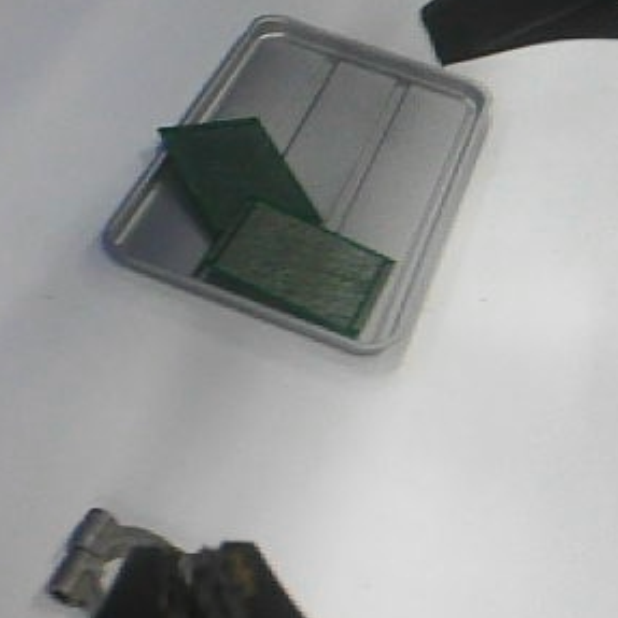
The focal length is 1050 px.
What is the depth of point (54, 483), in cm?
41.9
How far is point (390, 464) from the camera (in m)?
0.45
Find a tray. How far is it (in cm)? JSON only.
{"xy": [380, 132], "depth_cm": 58.9}
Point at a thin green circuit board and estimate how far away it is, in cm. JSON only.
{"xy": [283, 261], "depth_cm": 51.2}
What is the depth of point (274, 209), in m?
0.53
